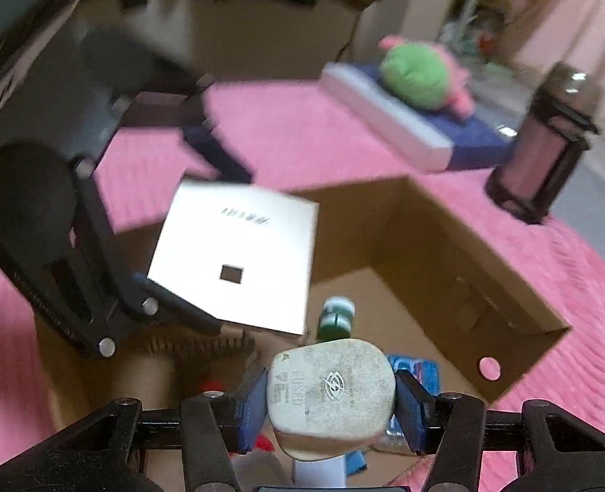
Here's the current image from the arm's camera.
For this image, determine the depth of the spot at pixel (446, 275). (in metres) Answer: 0.347 metres.
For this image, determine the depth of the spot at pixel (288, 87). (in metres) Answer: 0.822 metres.
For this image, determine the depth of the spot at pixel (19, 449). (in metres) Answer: 0.206 metres.
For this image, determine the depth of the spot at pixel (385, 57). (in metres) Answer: 0.730 metres.
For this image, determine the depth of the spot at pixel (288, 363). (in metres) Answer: 0.130 metres.
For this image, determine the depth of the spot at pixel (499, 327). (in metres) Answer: 0.302 metres.
